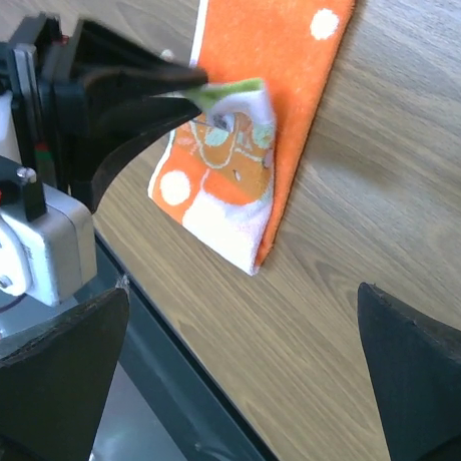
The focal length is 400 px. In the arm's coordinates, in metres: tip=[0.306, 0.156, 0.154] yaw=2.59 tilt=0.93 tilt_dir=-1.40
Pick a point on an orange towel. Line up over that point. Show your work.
Orange towel: pixel (284, 42)
Going straight down, the gripper lands at: (384, 238)
Gap right in the image ~ -0.067 m
Gap up in the image ~ 0.118 m
Image right, in the arm's axes = (cos(yaw), sin(yaw)) = (cos(2.59), sin(2.59)) = (-0.852, 0.524)
Image up, in the arm's axes = (-sin(yaw), cos(yaw)) = (-0.524, -0.852)
Move = gap right * image right + gap up * image up = -0.067 * (-0.852, 0.524) + 0.118 * (-0.524, -0.852) = (-0.005, -0.136) m
Target = tip + move = (0.306, 0.156) + (-0.005, -0.136) = (0.301, 0.020) m
Length of the move = sqrt((-0.005)**2 + (-0.136)**2) = 0.136 m
Lined up already (within 0.02 m)? 0.136 >= 0.02, so no
